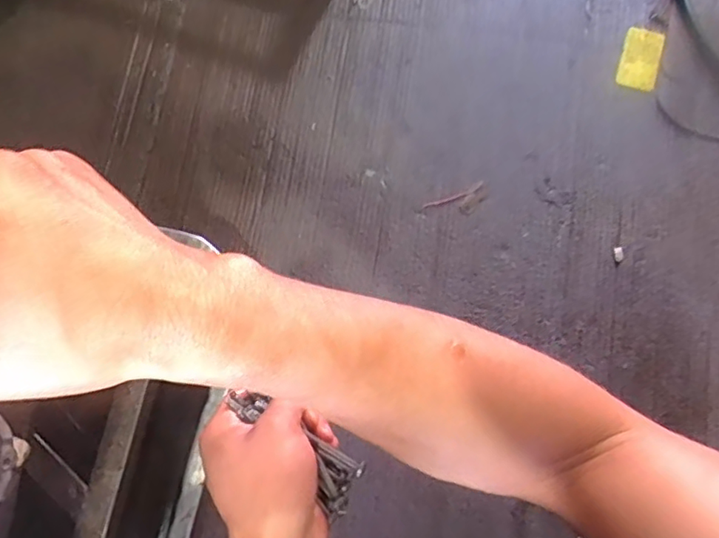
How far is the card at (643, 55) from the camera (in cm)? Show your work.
Edge pixels: (647, 29), (632, 88)
Actual span ~ 8.2 cm
Span in the image = sqrt((647 - 632)**2 + (88 - 29)**2) = 61 px
Focal length ~ 580 px
Depth = focal length * actual span / span in the image = 580 * 8.2 / 61 = 78.0 cm
